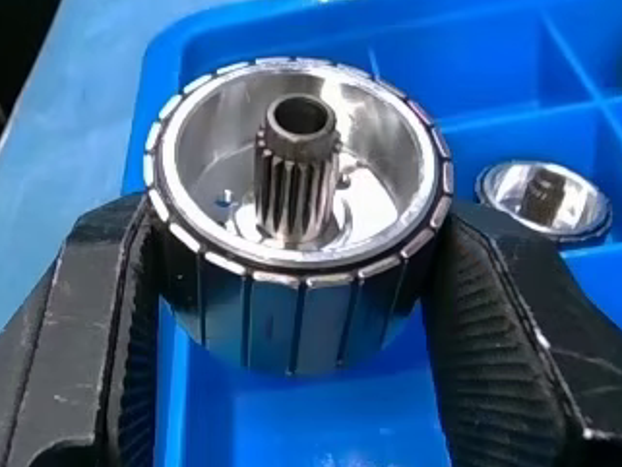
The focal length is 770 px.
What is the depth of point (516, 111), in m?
0.235
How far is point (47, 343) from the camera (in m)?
0.068
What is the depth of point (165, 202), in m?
0.087
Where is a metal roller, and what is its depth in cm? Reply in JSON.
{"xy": [297, 179], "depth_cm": 8.3}
